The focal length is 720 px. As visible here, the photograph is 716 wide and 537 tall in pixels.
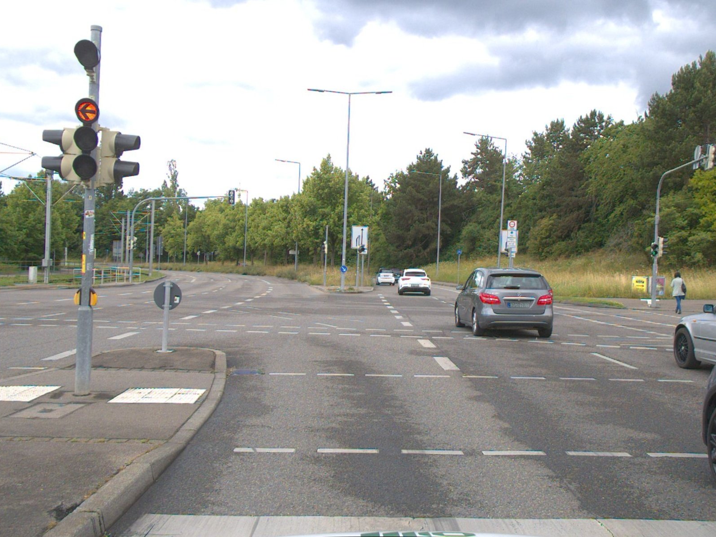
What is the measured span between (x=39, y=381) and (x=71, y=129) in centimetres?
314

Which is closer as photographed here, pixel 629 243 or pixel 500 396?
pixel 500 396

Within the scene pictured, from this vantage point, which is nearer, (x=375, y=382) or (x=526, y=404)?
(x=526, y=404)

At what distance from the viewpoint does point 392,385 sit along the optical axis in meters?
9.29

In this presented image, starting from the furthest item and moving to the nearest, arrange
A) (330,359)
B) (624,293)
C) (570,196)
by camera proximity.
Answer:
(570,196)
(624,293)
(330,359)

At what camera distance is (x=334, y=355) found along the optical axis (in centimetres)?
1214

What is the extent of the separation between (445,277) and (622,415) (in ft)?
225

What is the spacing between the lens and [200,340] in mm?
14259

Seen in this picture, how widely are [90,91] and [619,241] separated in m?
61.2

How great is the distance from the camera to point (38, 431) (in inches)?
256

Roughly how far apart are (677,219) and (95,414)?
4794 centimetres

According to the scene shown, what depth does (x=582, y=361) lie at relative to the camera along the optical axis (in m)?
11.8

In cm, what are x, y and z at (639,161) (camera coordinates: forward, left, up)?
(5424, -2140, 775)

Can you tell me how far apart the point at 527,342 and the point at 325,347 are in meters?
4.55

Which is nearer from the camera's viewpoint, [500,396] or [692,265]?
[500,396]

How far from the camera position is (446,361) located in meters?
11.6

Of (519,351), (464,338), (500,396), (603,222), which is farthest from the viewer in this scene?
(603,222)

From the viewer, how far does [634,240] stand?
52549 millimetres

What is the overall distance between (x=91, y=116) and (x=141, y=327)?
32.9 ft

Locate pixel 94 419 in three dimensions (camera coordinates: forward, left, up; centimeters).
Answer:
(691, 248, -136)

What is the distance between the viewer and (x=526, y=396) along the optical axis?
8540 millimetres

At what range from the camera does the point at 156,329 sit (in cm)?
1662

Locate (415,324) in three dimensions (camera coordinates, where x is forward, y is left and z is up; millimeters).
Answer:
(19424, -1559, -1445)
